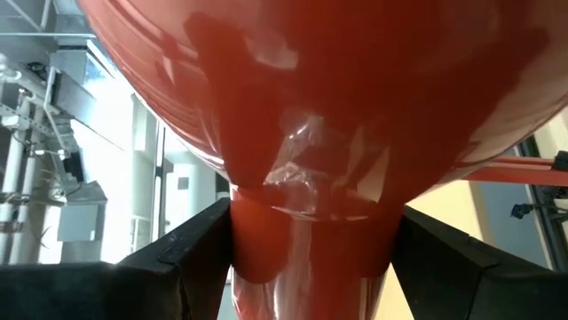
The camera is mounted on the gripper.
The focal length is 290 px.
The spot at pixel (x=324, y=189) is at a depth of 6.4 cm.
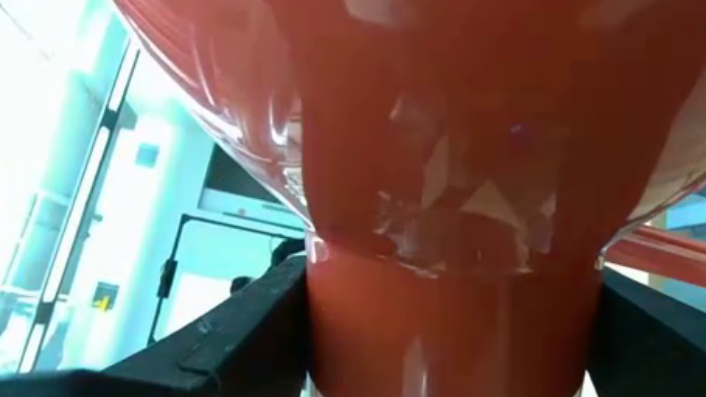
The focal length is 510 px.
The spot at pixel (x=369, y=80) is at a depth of 5.4 cm.
